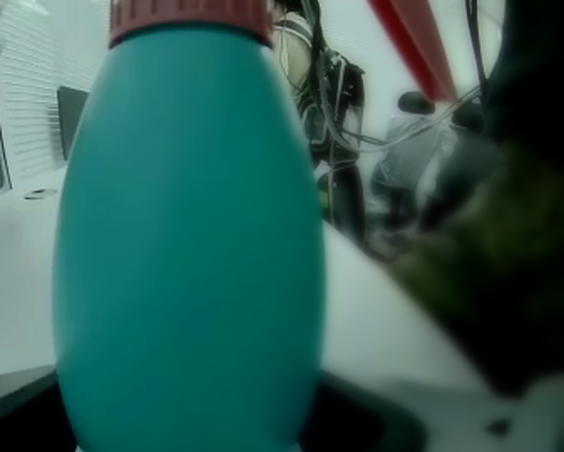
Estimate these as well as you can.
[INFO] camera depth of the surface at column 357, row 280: 23.1 centimetres
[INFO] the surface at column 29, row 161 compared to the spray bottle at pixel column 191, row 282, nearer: the spray bottle at pixel column 191, row 282
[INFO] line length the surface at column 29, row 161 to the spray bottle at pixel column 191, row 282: 71.6 centimetres
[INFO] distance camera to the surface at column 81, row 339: 4.5 centimetres
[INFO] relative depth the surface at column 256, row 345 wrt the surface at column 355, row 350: -9.5 centimetres
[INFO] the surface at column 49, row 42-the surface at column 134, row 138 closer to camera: the surface at column 134, row 138
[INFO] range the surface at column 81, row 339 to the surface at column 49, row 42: 87.7 centimetres
